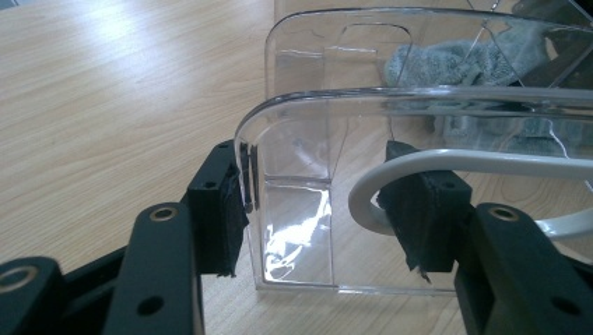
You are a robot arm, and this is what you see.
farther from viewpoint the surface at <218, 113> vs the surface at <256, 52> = surface at <256, 52>
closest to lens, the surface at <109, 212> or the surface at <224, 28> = surface at <109, 212>
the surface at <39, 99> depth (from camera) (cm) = 26.1
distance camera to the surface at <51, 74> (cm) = 28.1
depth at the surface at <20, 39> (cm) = 31.1
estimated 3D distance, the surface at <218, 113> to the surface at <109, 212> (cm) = 11.3
